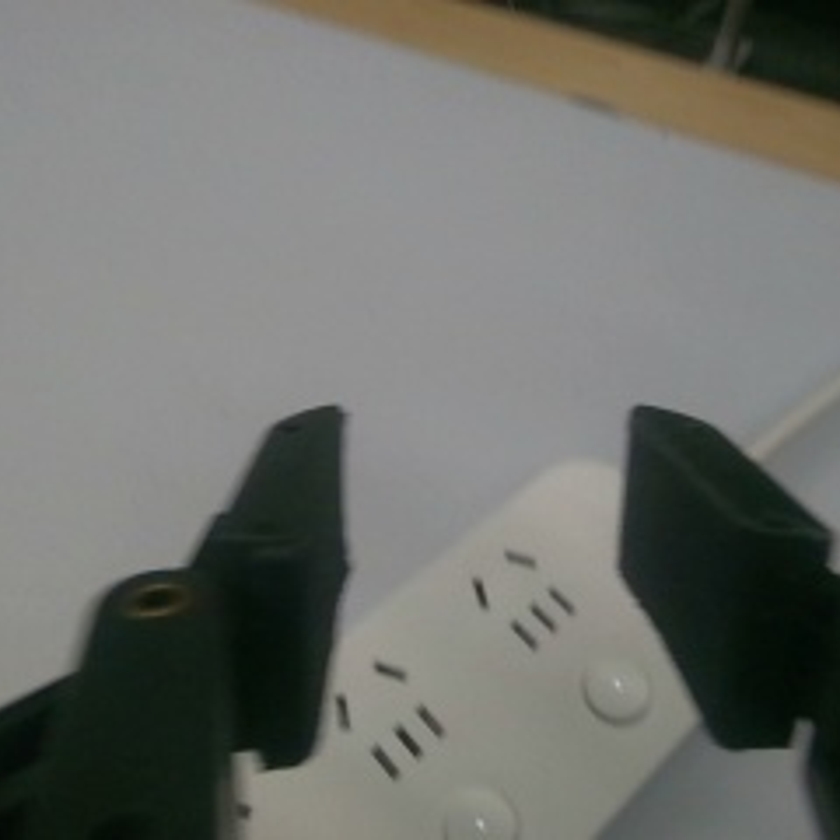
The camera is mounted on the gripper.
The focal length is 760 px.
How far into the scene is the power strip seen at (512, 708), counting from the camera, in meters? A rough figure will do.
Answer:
0.17 m
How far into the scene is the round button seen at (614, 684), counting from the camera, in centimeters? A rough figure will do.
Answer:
17 cm
